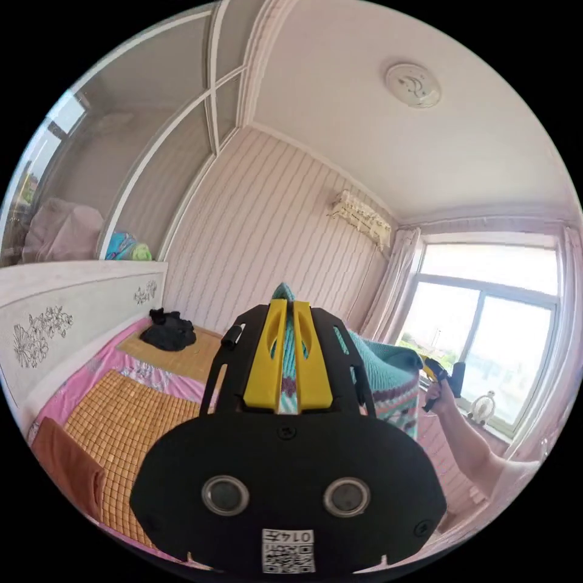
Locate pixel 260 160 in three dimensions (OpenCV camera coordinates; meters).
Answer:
(-0.485, -1.906, 1.903)

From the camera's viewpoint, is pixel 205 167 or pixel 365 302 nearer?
pixel 205 167

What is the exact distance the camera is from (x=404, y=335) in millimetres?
2370

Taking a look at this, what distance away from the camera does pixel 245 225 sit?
2053 mm

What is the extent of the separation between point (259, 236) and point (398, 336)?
2537mm

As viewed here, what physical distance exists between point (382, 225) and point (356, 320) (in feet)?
5.557

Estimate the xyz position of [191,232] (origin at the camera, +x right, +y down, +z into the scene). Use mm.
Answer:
(-1307, -822, 1828)

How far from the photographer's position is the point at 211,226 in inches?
75.19

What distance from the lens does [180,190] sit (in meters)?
1.602

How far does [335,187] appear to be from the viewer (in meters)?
2.334

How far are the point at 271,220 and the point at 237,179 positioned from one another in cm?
73.5

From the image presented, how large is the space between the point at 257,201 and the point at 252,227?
0.361 m

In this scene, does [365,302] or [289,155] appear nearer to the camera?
[289,155]

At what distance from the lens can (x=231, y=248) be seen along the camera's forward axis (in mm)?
2054

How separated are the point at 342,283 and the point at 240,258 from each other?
1.580m

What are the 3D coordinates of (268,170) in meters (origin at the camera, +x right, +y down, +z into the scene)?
(-0.374, -1.765, 1.973)

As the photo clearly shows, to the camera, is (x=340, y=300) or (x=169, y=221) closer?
(x=169, y=221)

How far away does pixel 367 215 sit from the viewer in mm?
2442

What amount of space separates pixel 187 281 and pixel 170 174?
1.460m

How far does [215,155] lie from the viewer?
162.4cm

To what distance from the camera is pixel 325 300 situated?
2613 mm
